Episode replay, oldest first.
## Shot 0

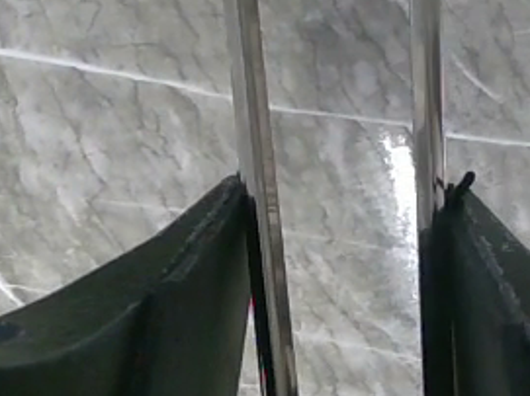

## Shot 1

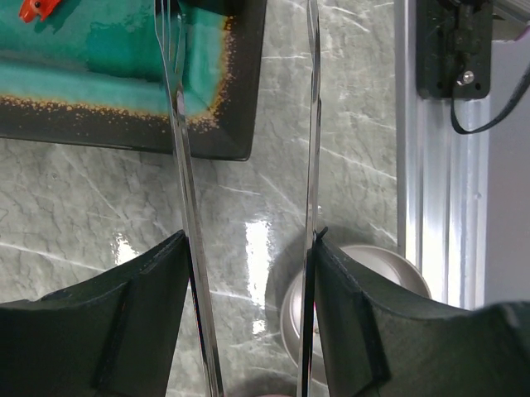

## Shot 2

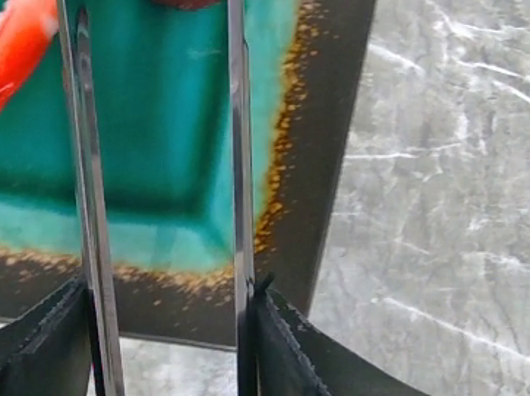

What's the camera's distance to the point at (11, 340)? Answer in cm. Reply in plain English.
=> The depth is 9 cm.
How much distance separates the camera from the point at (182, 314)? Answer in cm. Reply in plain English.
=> Somewhere near 20 cm.
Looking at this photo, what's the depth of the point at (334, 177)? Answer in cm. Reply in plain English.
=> It's about 21 cm away.
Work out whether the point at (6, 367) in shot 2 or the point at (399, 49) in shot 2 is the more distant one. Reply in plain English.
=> The point at (399, 49) in shot 2 is further away.
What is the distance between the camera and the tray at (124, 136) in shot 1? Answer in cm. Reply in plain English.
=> I'd say 19 cm.
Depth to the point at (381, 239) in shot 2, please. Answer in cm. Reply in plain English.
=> It's roughly 24 cm from the lens.
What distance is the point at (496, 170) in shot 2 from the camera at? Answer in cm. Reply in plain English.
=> The camera is 25 cm from the point at (496, 170) in shot 2.
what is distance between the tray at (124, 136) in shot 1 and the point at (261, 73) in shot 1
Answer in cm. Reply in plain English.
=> Roughly 10 cm in a straight line.
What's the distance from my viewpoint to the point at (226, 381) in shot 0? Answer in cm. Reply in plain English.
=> The depth is 12 cm.
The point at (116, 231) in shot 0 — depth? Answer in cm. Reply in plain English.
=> Looks like 26 cm.
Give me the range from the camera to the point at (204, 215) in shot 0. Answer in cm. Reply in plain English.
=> Roughly 13 cm.
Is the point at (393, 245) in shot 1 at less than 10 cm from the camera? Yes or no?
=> No.
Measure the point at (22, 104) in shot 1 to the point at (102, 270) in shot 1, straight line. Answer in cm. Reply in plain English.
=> 11 cm
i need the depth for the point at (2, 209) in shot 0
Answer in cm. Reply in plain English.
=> The camera is 27 cm from the point at (2, 209) in shot 0.
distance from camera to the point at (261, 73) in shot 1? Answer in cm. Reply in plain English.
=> Its depth is about 23 cm.
